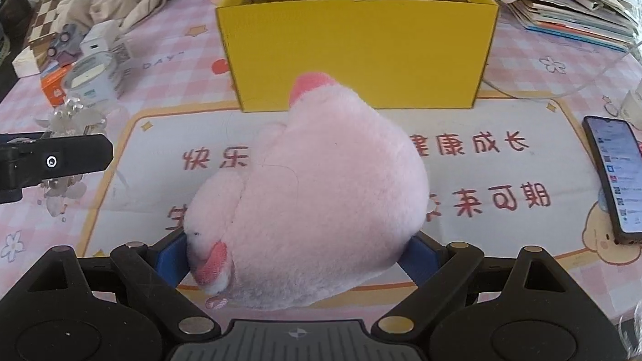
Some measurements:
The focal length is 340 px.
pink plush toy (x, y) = column 316, row 203
